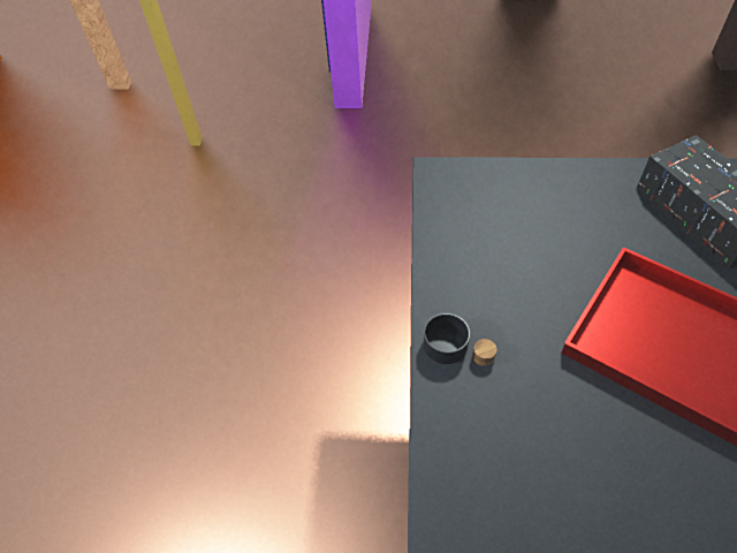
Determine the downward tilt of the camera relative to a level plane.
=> 53°
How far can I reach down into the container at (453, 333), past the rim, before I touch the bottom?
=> 0.04 m
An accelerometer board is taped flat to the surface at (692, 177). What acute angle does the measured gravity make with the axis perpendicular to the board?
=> 0°
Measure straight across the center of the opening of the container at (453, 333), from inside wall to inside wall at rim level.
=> 0.07 m
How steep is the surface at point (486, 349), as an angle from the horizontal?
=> 0°
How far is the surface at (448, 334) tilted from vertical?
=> 90°
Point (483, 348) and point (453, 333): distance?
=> 0.07 m
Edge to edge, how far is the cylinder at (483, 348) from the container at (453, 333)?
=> 0.01 m
